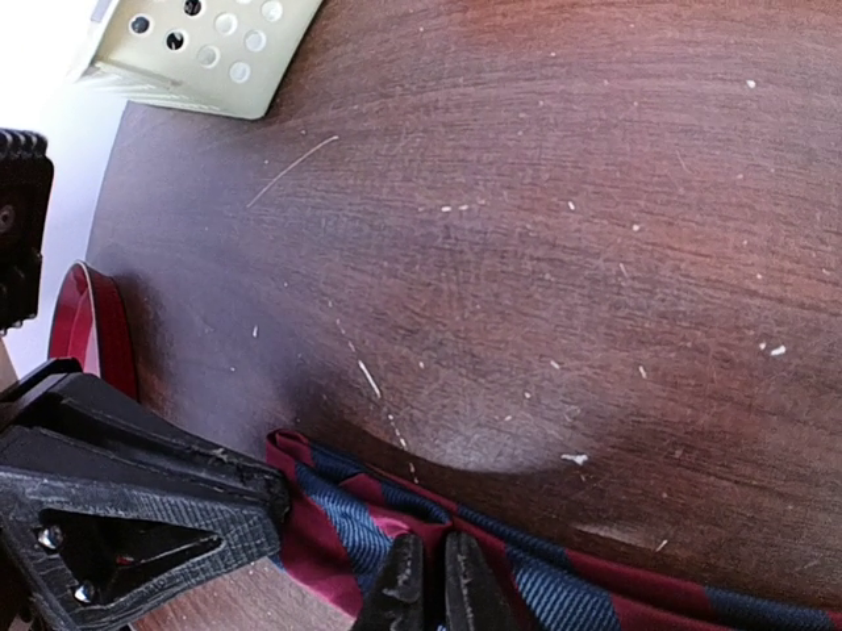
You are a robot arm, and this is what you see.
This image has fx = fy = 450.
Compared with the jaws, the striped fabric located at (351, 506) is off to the left.
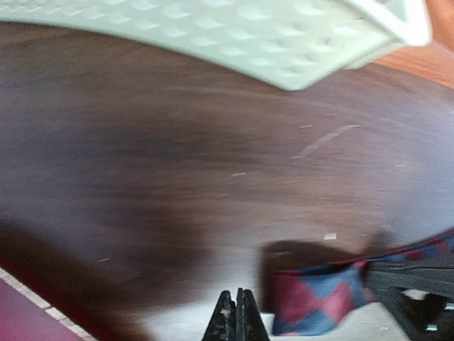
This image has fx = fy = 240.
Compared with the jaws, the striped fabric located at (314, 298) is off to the right.
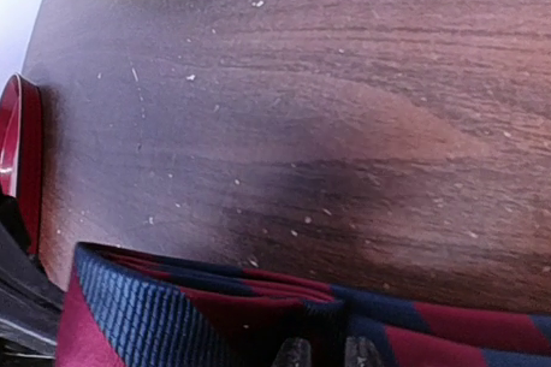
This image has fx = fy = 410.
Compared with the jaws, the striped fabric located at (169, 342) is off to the left.
